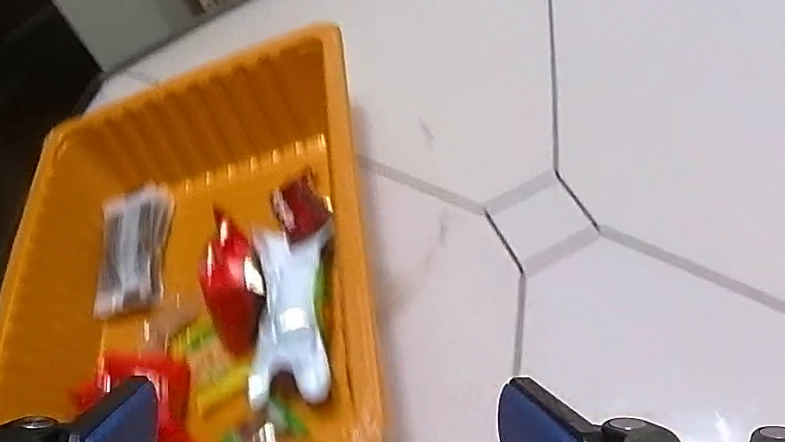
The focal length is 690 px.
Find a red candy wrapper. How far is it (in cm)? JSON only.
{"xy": [230, 278], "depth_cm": 34.5}
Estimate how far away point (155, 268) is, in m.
0.41
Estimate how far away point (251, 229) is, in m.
0.42
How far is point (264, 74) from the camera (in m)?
0.42
